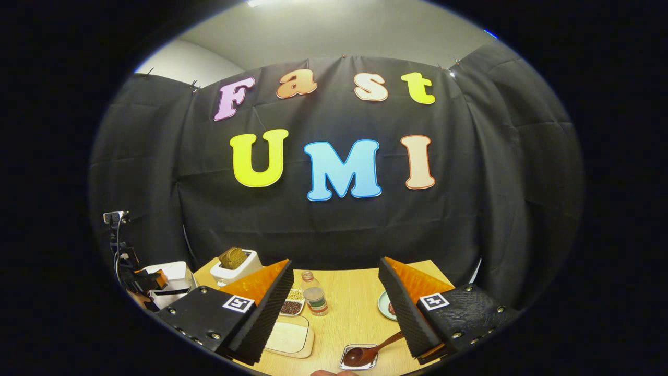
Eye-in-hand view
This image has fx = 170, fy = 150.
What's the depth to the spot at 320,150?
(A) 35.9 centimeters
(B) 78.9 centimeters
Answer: (B)
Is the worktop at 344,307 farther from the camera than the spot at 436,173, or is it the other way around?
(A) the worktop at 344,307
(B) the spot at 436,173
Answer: (B)
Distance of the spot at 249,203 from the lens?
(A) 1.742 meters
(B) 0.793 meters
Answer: (B)
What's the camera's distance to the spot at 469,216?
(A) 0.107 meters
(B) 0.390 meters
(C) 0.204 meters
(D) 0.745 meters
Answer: (D)
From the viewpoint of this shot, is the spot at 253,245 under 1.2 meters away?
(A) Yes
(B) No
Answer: (A)
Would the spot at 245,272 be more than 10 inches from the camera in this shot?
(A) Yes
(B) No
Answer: (A)
